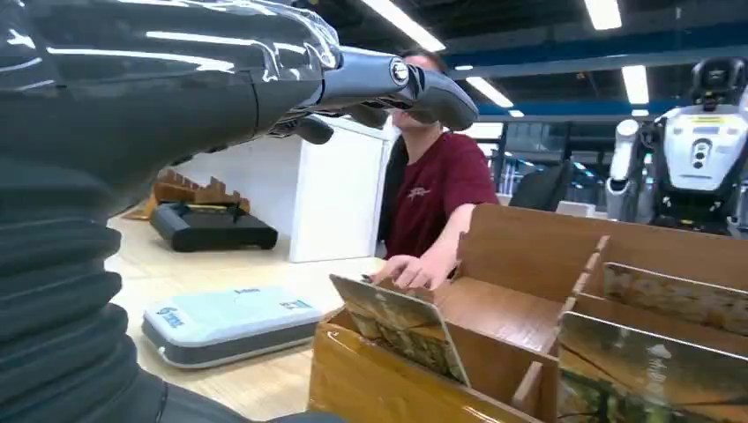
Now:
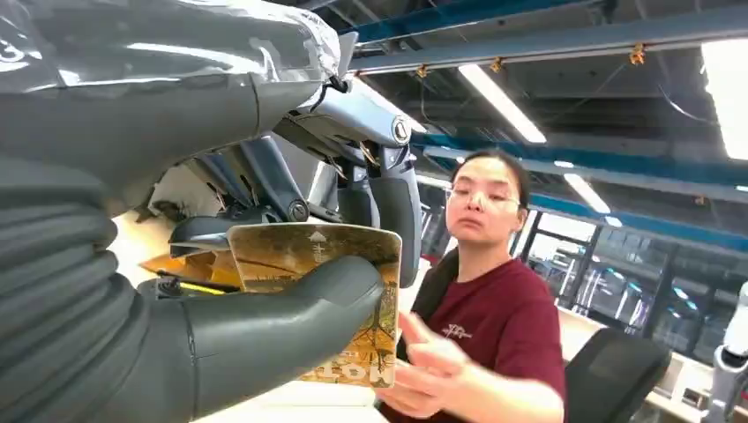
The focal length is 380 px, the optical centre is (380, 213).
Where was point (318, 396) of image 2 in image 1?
[332, 250]
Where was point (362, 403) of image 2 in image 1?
[364, 252]
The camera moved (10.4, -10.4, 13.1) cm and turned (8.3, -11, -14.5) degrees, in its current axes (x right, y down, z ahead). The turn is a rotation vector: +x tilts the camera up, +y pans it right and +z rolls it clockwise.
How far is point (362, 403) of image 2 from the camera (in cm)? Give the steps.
In image 1: (364, 252)
Lens distortion: small
Without the rotation = (364, 252) rotated by (-8.3, 11, 14.5) degrees = (420, 313)
Disparity in y = 313 − 403 = -90 px
Pixels from centre = 313 − 213 = 100 px
Depth = (focal length × move down − pixels from centre × move ahead) ÷ disparity = (380 × (-10.4) − 100 × 13.1) ÷ (-90) = (-3952 − 1310) ÷ (-90) = -5262 ÷ (-90) = 58.5 cm
